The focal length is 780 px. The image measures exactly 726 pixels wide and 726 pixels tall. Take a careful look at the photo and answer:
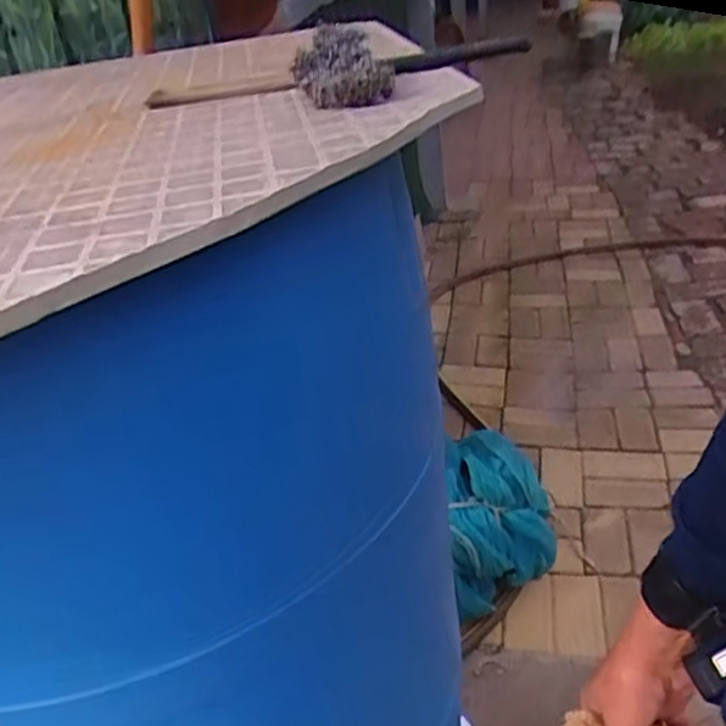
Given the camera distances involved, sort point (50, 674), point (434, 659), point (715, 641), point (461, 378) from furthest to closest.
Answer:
point (461, 378) > point (434, 659) > point (50, 674) > point (715, 641)

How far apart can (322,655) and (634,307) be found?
1.955 meters

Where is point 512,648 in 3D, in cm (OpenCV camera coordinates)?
(27.8, 53.1, 144.6)

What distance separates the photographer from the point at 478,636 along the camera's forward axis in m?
1.471

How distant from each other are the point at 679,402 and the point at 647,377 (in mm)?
136

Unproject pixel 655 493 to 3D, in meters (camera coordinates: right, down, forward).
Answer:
(0.651, 0.291, 1.726)

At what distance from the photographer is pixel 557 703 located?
53.28 inches

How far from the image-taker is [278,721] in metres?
0.700

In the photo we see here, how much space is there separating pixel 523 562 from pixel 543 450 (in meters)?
0.436

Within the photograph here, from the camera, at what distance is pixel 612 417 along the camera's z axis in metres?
1.970

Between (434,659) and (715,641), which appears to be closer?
(715,641)

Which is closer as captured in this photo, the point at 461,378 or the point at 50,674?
the point at 50,674

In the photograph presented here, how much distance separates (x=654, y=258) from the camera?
264.8cm

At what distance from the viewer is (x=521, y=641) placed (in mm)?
1460

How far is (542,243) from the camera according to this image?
2817 mm

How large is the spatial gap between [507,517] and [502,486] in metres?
0.066

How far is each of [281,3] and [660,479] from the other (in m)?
1.275

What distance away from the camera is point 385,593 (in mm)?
761

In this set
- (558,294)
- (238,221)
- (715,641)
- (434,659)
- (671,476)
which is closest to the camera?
(238,221)

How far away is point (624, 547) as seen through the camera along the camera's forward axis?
1614 millimetres

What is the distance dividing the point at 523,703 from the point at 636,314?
138.5cm

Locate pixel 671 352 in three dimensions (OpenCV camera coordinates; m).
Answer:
(0.868, -0.029, 2.186)

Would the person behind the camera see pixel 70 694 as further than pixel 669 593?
Yes
